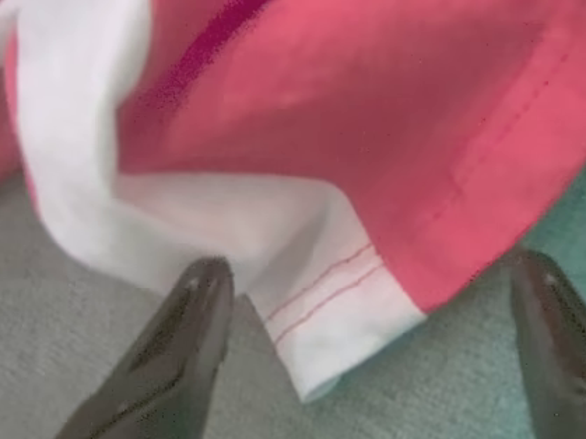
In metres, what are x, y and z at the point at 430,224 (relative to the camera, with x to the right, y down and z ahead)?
(0.021, 0.001, 0.104)

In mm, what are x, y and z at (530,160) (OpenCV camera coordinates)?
(33, -8, 93)

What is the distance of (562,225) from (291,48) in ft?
0.166

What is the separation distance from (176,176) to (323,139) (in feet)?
0.076

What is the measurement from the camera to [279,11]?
0.098m

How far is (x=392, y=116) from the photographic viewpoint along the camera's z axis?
0.329 ft

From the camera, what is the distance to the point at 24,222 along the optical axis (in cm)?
18.2

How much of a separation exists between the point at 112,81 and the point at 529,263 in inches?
2.49

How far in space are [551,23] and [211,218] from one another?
0.056 metres

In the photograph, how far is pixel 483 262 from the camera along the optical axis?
0.099 metres

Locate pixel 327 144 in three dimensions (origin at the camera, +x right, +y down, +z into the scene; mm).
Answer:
(5, -11, 105)

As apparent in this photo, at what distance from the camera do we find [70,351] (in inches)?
6.56

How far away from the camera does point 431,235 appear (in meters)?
0.104

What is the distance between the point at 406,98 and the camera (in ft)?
0.322

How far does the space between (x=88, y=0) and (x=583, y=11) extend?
69 millimetres

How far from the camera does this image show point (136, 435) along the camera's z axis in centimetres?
7.8

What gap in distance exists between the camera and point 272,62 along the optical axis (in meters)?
0.097

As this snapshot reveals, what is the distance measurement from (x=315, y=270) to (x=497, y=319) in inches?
1.22
